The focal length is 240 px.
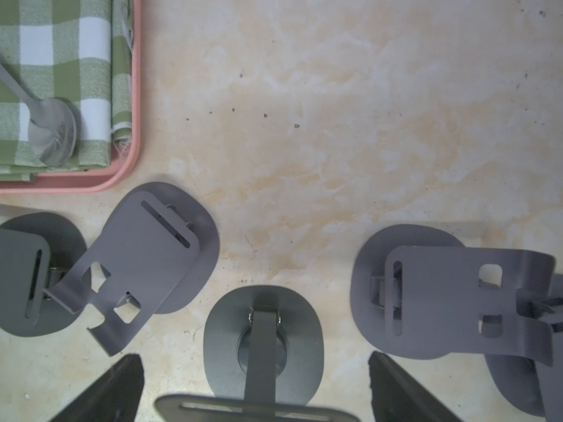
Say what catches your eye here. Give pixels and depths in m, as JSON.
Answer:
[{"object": "raised phone stand", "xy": [296, 328], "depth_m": 0.159}]

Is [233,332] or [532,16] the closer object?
[233,332]

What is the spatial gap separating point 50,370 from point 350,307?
0.22 meters

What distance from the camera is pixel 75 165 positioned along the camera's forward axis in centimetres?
14.7

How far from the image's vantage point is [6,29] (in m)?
0.15

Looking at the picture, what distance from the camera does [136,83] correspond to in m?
0.15

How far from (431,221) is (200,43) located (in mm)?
199

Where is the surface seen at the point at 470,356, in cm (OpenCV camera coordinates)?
(12.4, 9.0, 16.6)

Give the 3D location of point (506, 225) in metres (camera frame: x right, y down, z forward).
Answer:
(0.148, 0.010, 0.174)

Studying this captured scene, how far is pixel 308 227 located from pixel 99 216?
0.15 m

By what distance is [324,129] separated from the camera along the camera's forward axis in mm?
172

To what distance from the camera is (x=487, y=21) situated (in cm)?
18.5

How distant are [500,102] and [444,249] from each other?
0.11m

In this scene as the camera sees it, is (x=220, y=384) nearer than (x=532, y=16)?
Yes

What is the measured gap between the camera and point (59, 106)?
14.4 cm

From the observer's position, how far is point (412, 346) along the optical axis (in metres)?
0.14

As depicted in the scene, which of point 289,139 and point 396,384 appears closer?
point 396,384

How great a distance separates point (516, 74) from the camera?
0.18m
